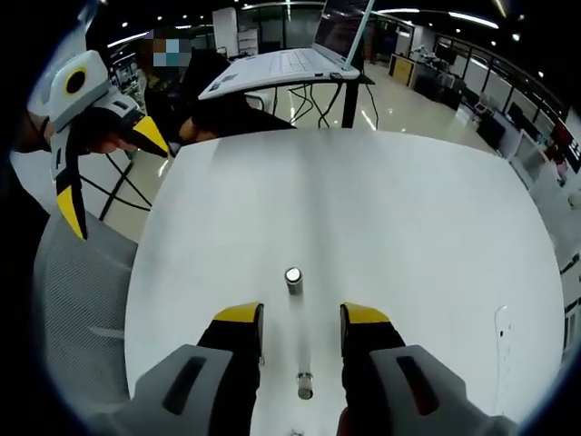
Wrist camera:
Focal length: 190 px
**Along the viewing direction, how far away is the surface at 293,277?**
approx. 15.8 cm

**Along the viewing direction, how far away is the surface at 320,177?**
approx. 30.3 cm

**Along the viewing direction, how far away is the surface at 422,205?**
approx. 27.1 cm

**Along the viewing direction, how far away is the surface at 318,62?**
approx. 27.2 cm

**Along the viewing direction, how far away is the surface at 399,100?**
approx. 254.0 cm

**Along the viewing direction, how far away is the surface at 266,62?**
approx. 31.4 cm

